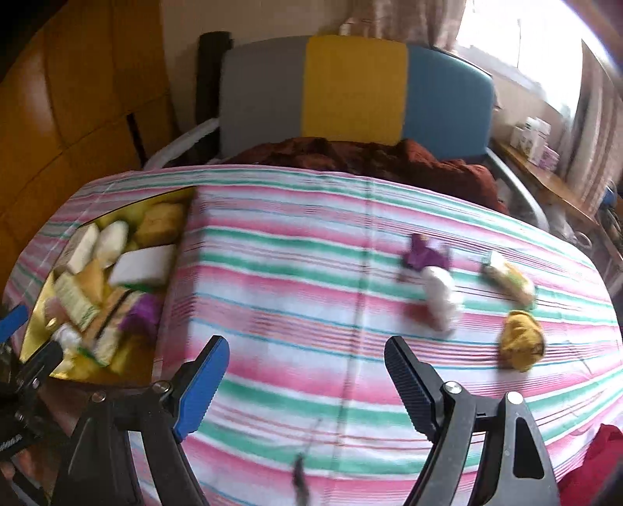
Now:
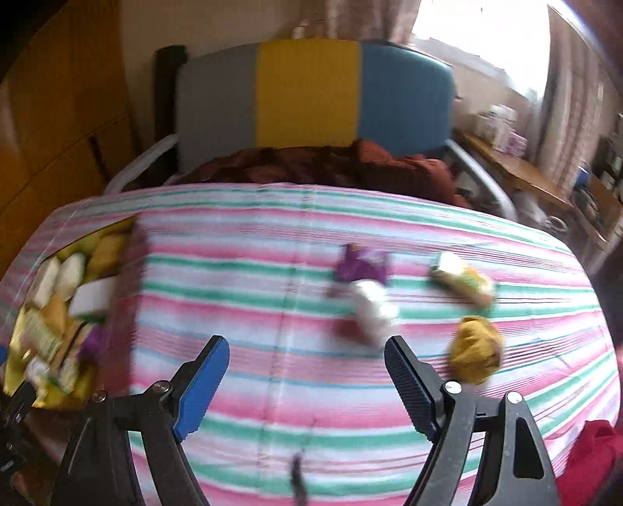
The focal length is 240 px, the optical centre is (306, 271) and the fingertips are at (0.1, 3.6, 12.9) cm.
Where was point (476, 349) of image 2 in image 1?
[524, 338]
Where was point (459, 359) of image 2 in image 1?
[509, 347]
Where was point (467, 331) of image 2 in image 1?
[516, 323]
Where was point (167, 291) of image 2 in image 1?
[230, 264]
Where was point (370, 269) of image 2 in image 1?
[437, 258]
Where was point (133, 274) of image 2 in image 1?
[191, 245]
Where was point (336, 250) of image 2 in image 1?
[402, 239]
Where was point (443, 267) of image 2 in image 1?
[493, 265]
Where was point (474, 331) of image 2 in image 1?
[522, 323]
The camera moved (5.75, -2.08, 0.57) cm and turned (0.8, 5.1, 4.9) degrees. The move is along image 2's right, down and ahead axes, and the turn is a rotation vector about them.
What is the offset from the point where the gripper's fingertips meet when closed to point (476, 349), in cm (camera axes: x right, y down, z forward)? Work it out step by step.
Match in image 1: (524, 338)
Lens distortion: large, but it has little effect on this depth
Without the rotation = (524, 338) rotated by (-0.8, -5.1, -4.9) degrees = (493, 320)
Parallax in y = 320 - 349 = -29 px
Pixels from centre = 320 - 271 = 49 px
Depth = (focal length * move down - pixels from centre * move ahead) / parallax = (240 * (-2.08) - 49 * 0.57) / (-29) = (-499.2 - 27.93) / (-29) = -527.13 / (-29) = 18.2 cm
Right of the camera: about 16.6 cm
Down from the camera: about 7.6 cm
From the fingertips = (right, down, depth) - fingertips = (16.6, 7.6, 18.2) - (0.1, 3.6, 12.9) = (16.5, 4.0, 5.3) cm
Between the fingers? no
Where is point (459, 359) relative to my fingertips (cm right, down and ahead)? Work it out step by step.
Match in image 1: (509, 347)
Lens distortion: large, but it has little effect on this depth
Without the rotation = (509, 347) rotated by (-0.8, -5.1, -4.9) degrees = (481, 330)
Parallax in y = 330 - 359 = -29 px
Pixels from centre = 330 - 271 = 59 px
Depth = (focal length * move down - pixels from centre * move ahead) / parallax = (240 * (-2.08) - 59 * 0.57) / (-29) = (-499.2 - 33.63) / (-29) = -532.83 / (-29) = 18.4 cm
Right of the camera: about 14.7 cm
Down from the camera: about 8.4 cm
From the fingertips = (right, down, depth) - fingertips = (14.7, 8.4, 18.4) - (0.1, 3.6, 12.9) = (14.6, 4.8, 5.5) cm
Between the fingers? no
